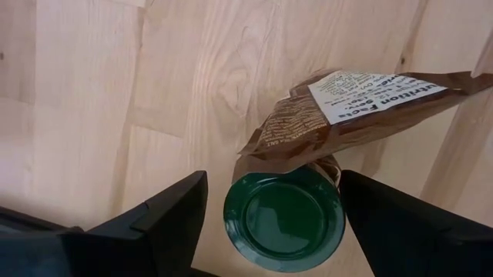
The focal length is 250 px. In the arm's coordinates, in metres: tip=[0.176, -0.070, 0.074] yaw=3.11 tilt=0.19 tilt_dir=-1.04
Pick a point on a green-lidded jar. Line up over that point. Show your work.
Green-lidded jar: pixel (284, 219)
Going straight down, the gripper lands at: (271, 184)
Gap right in the picture ~ 0.005 m
Gap up in the picture ~ -0.004 m
Picture right, in the arm's axes = (cos(yaw), sin(yaw)) = (cos(3.11), sin(3.11)) = (-1.000, 0.032)
Picture up, in the arm's axes = (-sin(yaw), cos(yaw)) = (-0.032, -1.000)
Move = gap right * picture right + gap up * picture up = 0.005 * (-1.000, 0.032) + (-0.004) * (-0.032, -1.000) = (-0.005, 0.004) m
Target = tip + move = (0.176, -0.070) + (-0.005, 0.004) = (0.171, -0.066) m
Distance to move = sqrt((-0.005)**2 + 0.004**2) = 0.006 m
Lined up to begin with (within 0.02 m)? 0.006 < 0.02, so yes
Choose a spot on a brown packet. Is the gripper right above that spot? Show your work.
Brown packet: pixel (347, 115)
Going straight down, the gripper lands at: (271, 184)
Gap right in the picture ~ 0.025 m
Gap up in the picture ~ 0.032 m
Picture right, in the arm's axes = (cos(yaw), sin(yaw)) = (cos(3.11), sin(3.11)) = (-1.000, 0.032)
Picture up, in the arm's axes = (-sin(yaw), cos(yaw)) = (-0.032, -1.000)
Move = gap right * picture right + gap up * picture up = 0.025 * (-1.000, 0.032) + 0.032 * (-0.032, -1.000) = (-0.026, -0.031) m
Target = tip + move = (0.176, -0.070) + (-0.026, -0.031) = (0.150, -0.101) m
Distance to move = sqrt((-0.026)**2 + (-0.031)**2) = 0.040 m
Lined up (within 0.02 m)? 0.040 >= 0.02, so no
